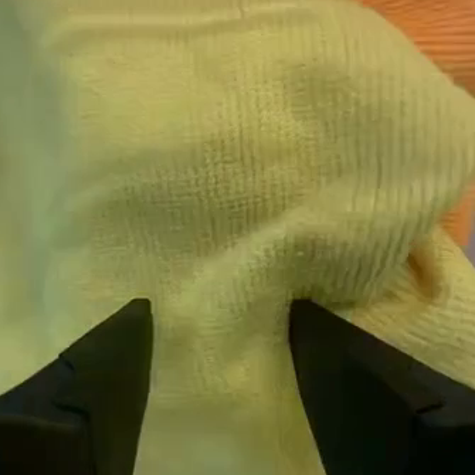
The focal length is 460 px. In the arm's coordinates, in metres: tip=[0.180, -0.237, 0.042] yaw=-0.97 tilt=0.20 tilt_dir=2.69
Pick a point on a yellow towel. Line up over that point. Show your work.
Yellow towel: at (217, 375)
Spot straight below the gripper: (229, 310)
Offset right in the picture ≈ -0.001 m
Offset up in the picture ≈ -0.020 m
Picture right, in the arm's axes = (cos(yaw), sin(yaw)) = (cos(-0.97), sin(-0.97)) = (0.565, -0.825)
Picture up, in the arm's axes = (-sin(yaw), cos(yaw)) = (0.825, 0.565)
Move = offset right * picture right + offset up * picture up = -0.001 * (0.565, -0.825) + (-0.020) * (0.825, 0.565) = (-0.017, -0.010) m
Target = tip + move = (0.180, -0.237) + (-0.017, -0.010) = (0.163, -0.247) m
Distance to move = sqrt((-0.017)^2 + (-0.010)^2) = 0.01972 m
Lined up before moving (within 0.02 m)? 0.01972 < 0.02, so yes
